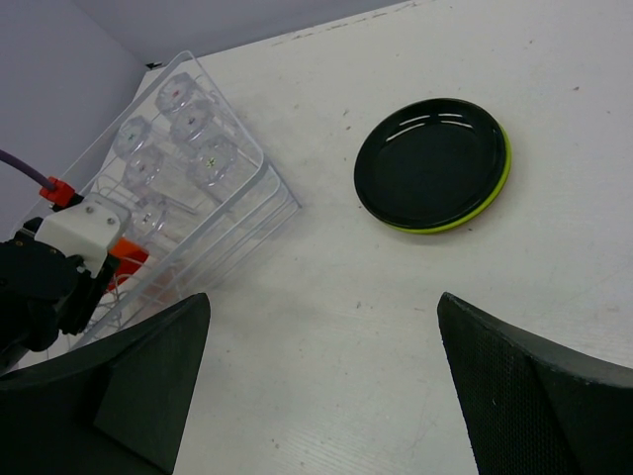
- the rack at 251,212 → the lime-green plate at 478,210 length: 26 centimeters
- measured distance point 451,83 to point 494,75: 5 centimeters
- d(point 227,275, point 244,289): 4 centimeters
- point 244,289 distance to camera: 48 centimeters
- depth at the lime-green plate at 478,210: 35 centimeters
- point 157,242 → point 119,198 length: 34 centimeters
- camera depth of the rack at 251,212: 48 centimeters
